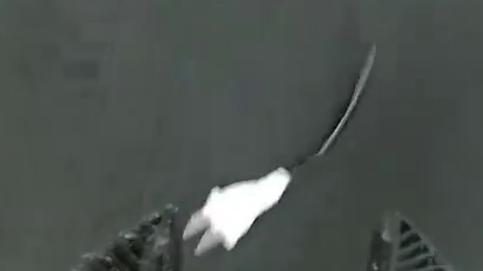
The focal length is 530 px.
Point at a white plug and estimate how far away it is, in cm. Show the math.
Position in the image: (233, 206)
Endpoints: (216, 187), (253, 223)
Apparent size = √((253 - 216)² + (223 - 187)²) = 52 px
True size ≈ 2.7 cm
Distance from the camera = focal length × true size / apparent size = 530 × 2.7 / 52 = 27.5 cm
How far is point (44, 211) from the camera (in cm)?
24.8
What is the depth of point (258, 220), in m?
0.27
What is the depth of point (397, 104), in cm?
28.4
